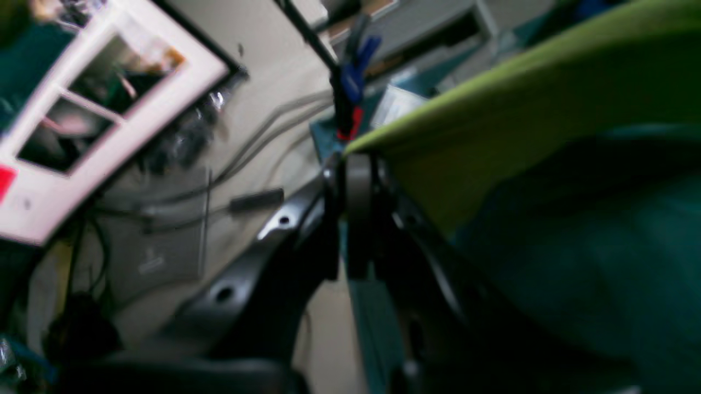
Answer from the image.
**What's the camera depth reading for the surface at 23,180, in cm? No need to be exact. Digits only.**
37

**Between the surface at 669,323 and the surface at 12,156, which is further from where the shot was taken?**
surface at 12,156

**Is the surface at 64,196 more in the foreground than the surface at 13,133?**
No.

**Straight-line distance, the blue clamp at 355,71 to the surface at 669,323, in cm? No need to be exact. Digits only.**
47

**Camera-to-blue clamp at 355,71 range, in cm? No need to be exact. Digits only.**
44

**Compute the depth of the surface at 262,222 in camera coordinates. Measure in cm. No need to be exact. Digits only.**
54

